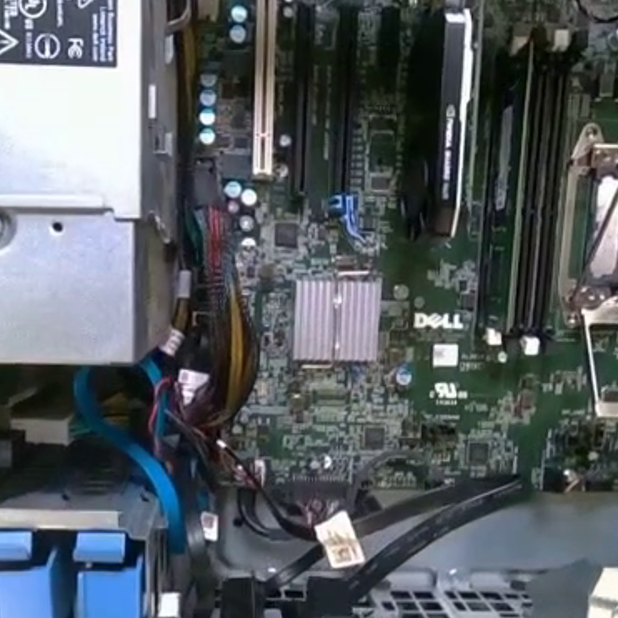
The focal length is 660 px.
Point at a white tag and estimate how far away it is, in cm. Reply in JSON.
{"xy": [337, 535], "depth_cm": 24.0}
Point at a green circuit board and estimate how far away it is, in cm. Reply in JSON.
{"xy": [463, 402], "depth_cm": 35.2}
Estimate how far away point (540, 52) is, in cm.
30.9
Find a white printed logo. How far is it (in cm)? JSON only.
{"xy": [422, 320], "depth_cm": 34.3}
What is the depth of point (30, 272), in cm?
19.6
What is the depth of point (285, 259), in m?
0.337
